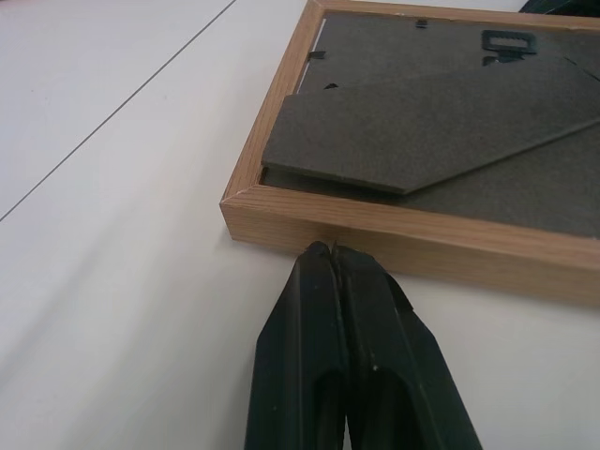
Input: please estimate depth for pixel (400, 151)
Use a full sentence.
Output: The distance between the lens and pixel (400, 151) is 104 millimetres.
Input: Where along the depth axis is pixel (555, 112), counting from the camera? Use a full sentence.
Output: Pixel (555, 112) lies at roughly 115 millimetres from the camera.
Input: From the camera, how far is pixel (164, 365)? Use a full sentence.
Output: Measured from the camera, pixel (164, 365) is 108 millimetres away.
